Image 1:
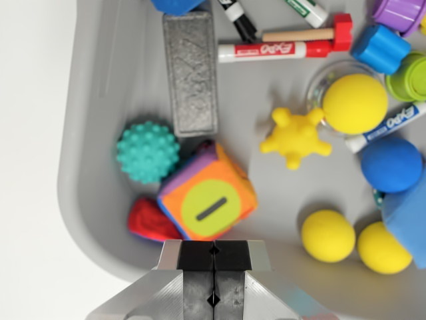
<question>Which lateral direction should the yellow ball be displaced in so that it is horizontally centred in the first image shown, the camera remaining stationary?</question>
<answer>left</answer>
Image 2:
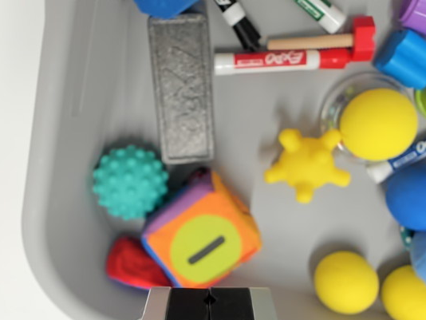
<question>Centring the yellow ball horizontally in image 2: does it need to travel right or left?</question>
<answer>left</answer>
